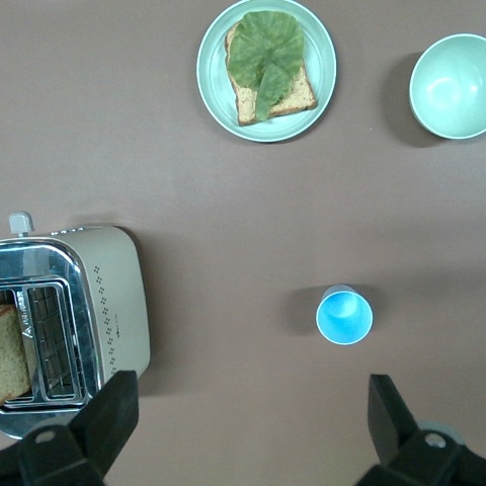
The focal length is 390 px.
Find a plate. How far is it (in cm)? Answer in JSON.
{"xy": [216, 88], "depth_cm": 57.4}
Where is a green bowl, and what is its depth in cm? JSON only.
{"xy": [461, 80], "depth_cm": 55.7}
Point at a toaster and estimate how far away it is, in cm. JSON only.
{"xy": [71, 280], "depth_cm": 44.8}
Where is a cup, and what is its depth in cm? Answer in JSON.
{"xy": [343, 314], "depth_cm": 61.5}
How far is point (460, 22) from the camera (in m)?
0.559
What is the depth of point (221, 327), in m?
0.637
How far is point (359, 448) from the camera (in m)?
0.657
